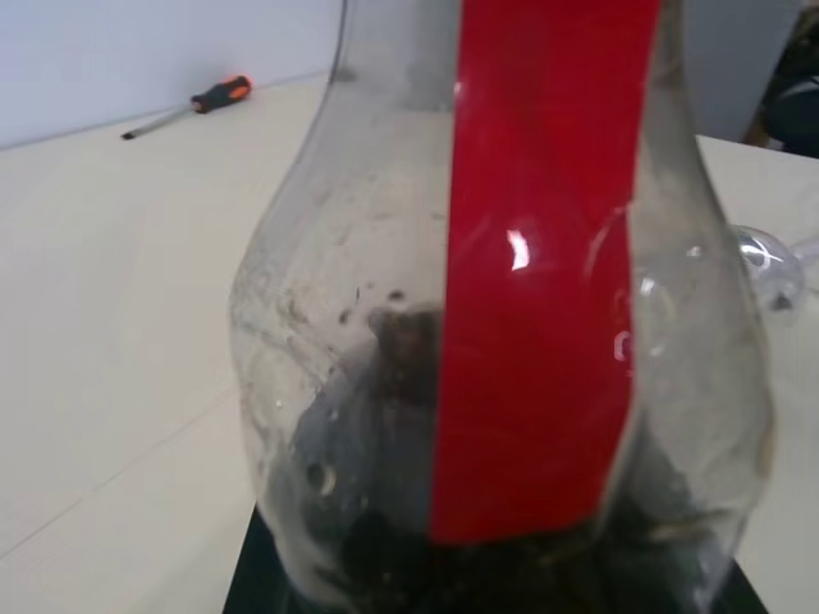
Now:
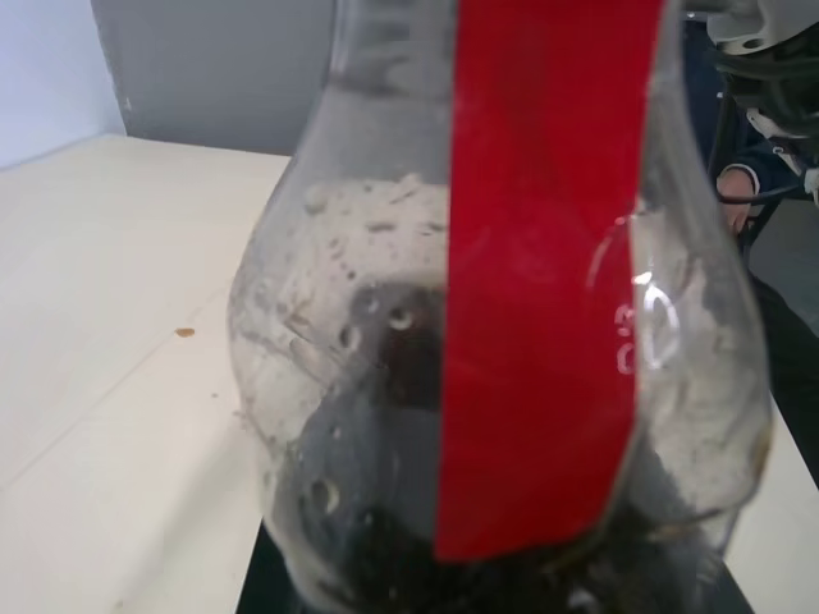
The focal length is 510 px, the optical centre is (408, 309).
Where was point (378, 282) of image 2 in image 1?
moved
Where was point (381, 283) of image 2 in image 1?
moved
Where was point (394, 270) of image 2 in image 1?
moved
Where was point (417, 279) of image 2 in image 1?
moved
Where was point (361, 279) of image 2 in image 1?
moved
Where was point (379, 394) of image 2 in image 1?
on the gripper
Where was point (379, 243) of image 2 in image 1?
moved
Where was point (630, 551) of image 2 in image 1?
on the gripper
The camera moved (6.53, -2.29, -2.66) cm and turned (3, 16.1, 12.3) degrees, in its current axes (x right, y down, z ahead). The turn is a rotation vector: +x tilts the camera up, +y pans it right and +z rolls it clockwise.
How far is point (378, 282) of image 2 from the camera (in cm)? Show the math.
In image 1: it moved, so can't triangulate
Depth ~ 14.7 cm
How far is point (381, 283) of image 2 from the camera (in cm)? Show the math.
In image 1: it moved, so can't triangulate
Depth ~ 14.5 cm
